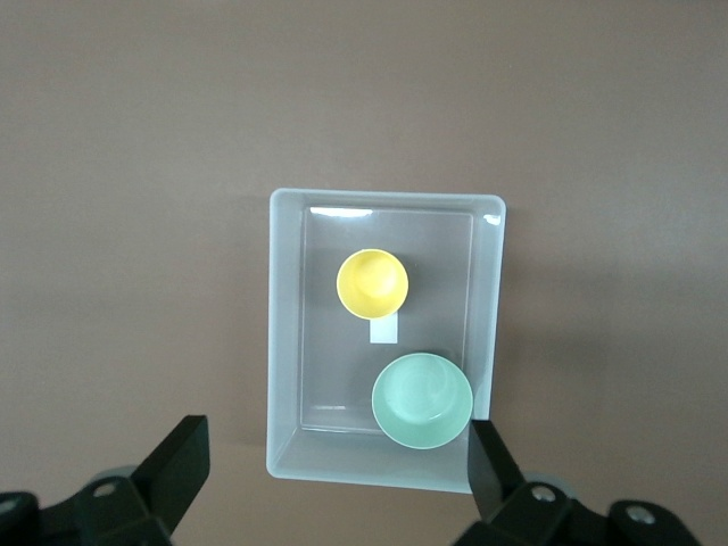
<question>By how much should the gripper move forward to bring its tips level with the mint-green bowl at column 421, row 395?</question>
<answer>15.7 inches</answer>
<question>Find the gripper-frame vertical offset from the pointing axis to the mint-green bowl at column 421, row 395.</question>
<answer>4.9 inches down</answer>
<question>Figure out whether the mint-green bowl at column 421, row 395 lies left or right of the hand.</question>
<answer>right</answer>
